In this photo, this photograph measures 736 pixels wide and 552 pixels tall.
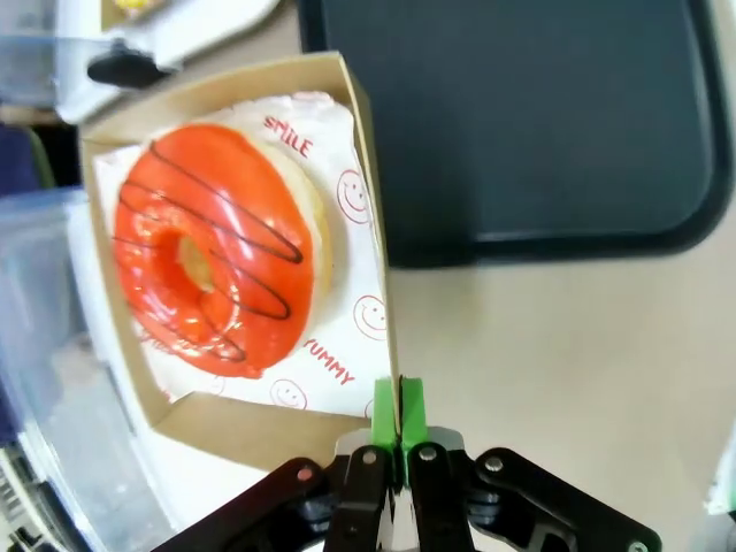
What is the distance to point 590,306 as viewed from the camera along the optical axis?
0.237 meters

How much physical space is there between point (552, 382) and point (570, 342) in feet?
0.103

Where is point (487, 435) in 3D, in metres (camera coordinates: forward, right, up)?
(0.283, 0.087, -0.112)

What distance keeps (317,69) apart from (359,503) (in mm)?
115

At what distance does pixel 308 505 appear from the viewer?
88mm

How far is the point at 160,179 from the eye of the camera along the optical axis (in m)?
0.121

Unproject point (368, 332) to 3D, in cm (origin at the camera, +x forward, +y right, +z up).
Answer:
(14.7, 0.0, -1.8)

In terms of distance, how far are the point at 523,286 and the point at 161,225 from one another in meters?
0.208

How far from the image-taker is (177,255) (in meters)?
0.139

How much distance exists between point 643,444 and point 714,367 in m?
0.077

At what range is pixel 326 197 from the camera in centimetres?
13.0

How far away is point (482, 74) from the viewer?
22.4cm

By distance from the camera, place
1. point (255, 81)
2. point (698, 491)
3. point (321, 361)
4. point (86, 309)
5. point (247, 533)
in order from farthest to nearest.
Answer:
1. point (86, 309)
2. point (698, 491)
3. point (321, 361)
4. point (255, 81)
5. point (247, 533)

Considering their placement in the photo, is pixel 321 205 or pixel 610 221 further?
pixel 610 221

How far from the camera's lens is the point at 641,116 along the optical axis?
19.7 cm

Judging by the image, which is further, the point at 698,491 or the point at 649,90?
the point at 698,491

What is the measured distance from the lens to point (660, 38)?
177 mm

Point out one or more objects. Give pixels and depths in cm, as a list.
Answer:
- red-glazed donut (213,263): 12.3 cm
- black tray (518,116): 22.4 cm
